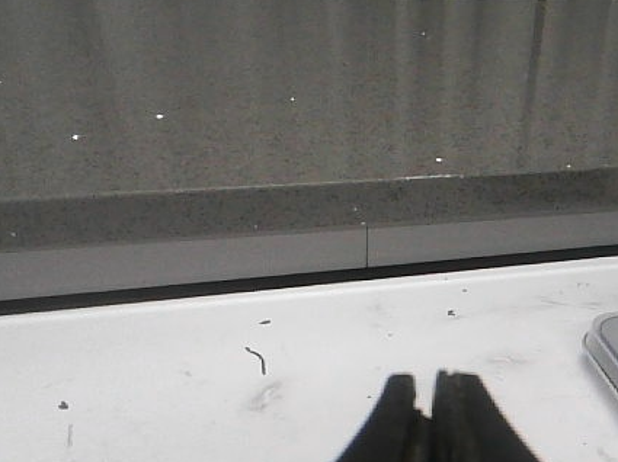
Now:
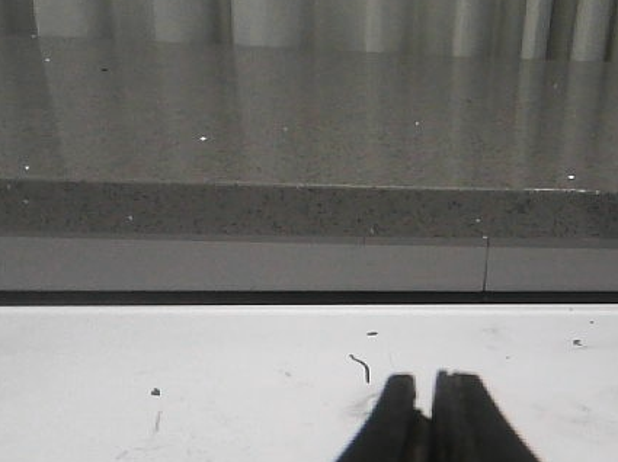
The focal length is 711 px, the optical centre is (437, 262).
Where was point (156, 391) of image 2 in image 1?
[63, 404]
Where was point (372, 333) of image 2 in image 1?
[265, 322]
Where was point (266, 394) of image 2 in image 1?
[170, 396]
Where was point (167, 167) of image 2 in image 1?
[44, 179]
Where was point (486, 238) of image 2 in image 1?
[364, 224]
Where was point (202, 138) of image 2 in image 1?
[75, 137]
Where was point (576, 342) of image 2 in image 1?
[450, 312]
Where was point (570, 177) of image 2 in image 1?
[438, 160]
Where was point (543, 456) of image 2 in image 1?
hidden
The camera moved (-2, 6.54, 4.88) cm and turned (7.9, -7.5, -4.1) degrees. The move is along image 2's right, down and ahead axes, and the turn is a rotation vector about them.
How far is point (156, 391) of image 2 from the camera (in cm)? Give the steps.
Same point in image 1: (63, 404)
Lens distortion: small
Corrected for the turn = (63, 404) rotated by (-7.9, 7.5, 4.1) degrees = (152, 474)
Disparity in y = 474 − 391 = 83 px
Pixels from centre = 474 − 262 = 212 px
Depth = (focal length × move down − pixels from centre × move ahead) ÷ disparity = (711 × 6.54 − 212 × 4.88) ÷ 83 = (4649.94 − 1034.56) ÷ 83 = 3615.38 ÷ 83 = 43.6 cm
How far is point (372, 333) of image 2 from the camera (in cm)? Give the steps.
Same point in image 1: (265, 322)
Lens distortion: small
Corrected for the turn = (265, 322) rotated by (-7.9, 7.5, 4.1) degrees = (351, 411)
Disparity in y = 411 − 333 = 78 px
Pixels from centre = 411 − 262 = 149 px
Depth = (focal length × move down − pixels from centre × move ahead) ÷ disparity = (711 × 6.54 − 149 × 4.88) ÷ 78 = (4649.94 − 727.12) ÷ 78 = 3922.82 ÷ 78 = 50.3 cm
